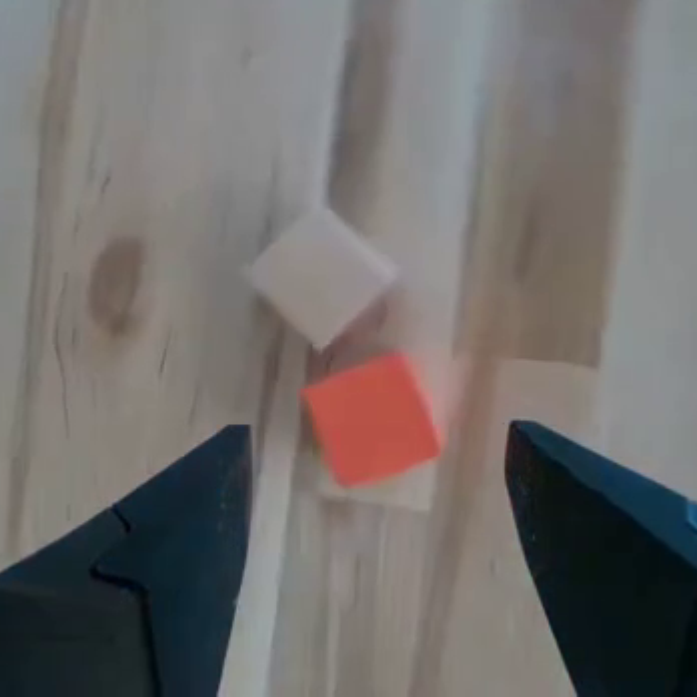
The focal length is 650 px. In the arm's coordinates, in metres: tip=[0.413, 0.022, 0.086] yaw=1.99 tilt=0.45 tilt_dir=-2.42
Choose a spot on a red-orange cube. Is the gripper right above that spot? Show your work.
Red-orange cube: at (371, 417)
Where the gripper would land: (399, 424)
Error right in the image ≈ -0.008 m
Error up in the image ≈ 0.001 m
Image right, in the arm's axes = (cos(yaw), sin(yaw)) = (cos(1.99), sin(1.99)) = (-0.407, 0.913)
Image up, in the arm's axes = (-sin(yaw), cos(yaw)) = (-0.913, -0.407)
Move = error right × image right + error up × image up = -0.008 × (-0.407, 0.913) + 0.001 × (-0.913, -0.407) = (0.002, -0.008) m
Target = tip + move = (0.413, 0.022) + (0.002, -0.008) = (0.415, 0.014) m
Length of the move = √(0.002² + (-0.008)²) = 0.008 m
Lined up (within 0.02 m)? 0.008 < 0.02, so yes
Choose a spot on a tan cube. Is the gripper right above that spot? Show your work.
Tan cube: at (317, 275)
Where the gripper would land: (399, 424)
Error right in the image ≈ -0.022 m
Error up in the image ≈ 0.039 m
Image right, in the arm's axes = (cos(yaw), sin(yaw)) = (cos(1.99), sin(1.99)) = (-0.407, 0.913)
Image up, in the arm's axes = (-sin(yaw), cos(yaw)) = (-0.913, -0.407)
Move = error right × image right + error up × image up = -0.022 × (-0.407, 0.913) + 0.039 × (-0.913, -0.407) = (-0.027, -0.036) m
Target = tip + move = (0.413, 0.022) + (-0.027, -0.036) = (0.386, -0.014) m
Length of the move = √((-0.027)² + (-0.036)²) = 0.045 m
Lined up (within 0.02 m)? 0.045 ≥ 0.02, so no
